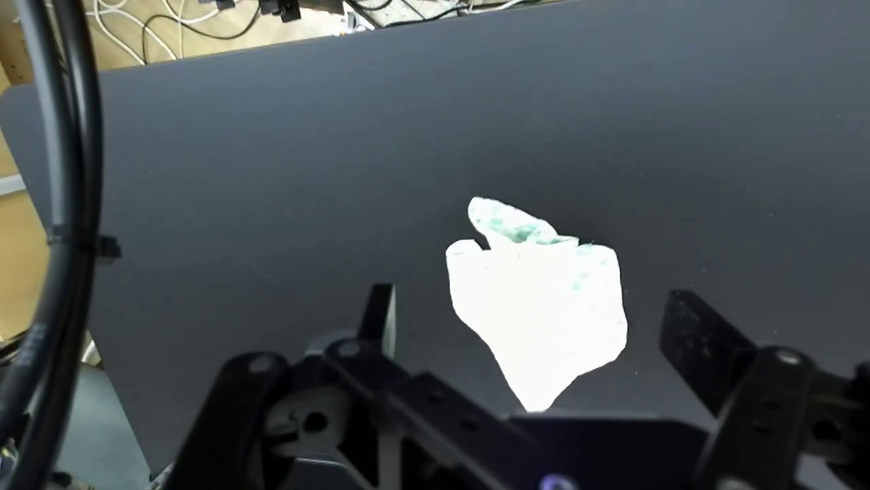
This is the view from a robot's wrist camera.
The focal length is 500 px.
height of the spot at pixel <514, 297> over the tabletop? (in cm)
Relative to the tabletop, the height of the spot at pixel <514, 297> is 2.1 cm.
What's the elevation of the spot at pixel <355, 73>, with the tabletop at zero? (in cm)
Relative to the tabletop, the height of the spot at pixel <355, 73> is 0.0 cm.
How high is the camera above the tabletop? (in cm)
The lens's height over the tabletop is 45.9 cm.
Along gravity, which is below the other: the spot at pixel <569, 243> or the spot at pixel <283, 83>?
Of the spot at pixel <569, 243> and the spot at pixel <283, 83>, the spot at pixel <283, 83> is lower.
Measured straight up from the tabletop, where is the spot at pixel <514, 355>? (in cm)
Relative to the tabletop, the height of the spot at pixel <514, 355> is 3.2 cm.
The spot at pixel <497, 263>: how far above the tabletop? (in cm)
Measured up from the tabletop, the spot at pixel <497, 263> is at 1.5 cm.
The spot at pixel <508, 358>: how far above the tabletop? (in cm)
Measured up from the tabletop, the spot at pixel <508, 358> is at 3.1 cm.
